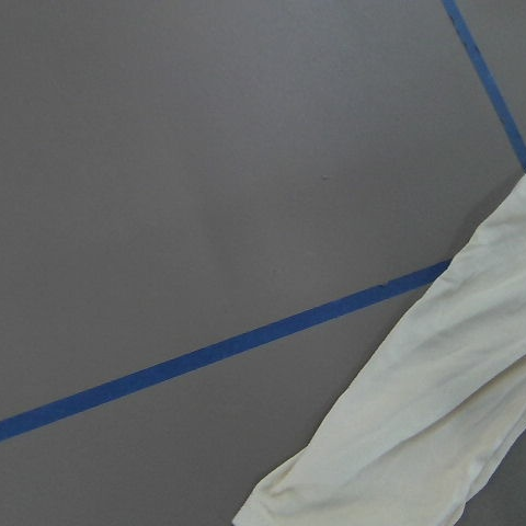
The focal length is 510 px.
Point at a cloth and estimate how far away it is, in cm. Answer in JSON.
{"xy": [430, 416], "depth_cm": 28.9}
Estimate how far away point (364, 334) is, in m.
0.305
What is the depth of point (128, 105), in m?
0.317
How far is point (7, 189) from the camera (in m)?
0.296
